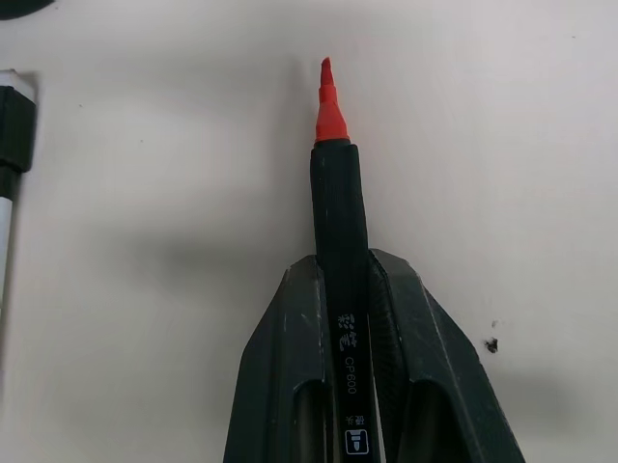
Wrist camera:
The camera's distance to the red-tipped marker at <339, 223> comes out to 9.2 cm.
As far as I can tell, the surface at <19, 32> is 12.7 cm from the camera.
The Euclidean distance from the surface at <53, 92> to the red-tipped marker at <339, 223> measures 10.3 cm.
Measured point to point, the surface at <134, 203> and the surface at <312, 218> are 5.2 cm apart.
The camera is separated from the surface at <242, 224> by 10.5 cm.
The depth of the surface at <312, 218> is 10.4 cm.
The picture puts the surface at <134, 203> at a depth of 10.9 cm.
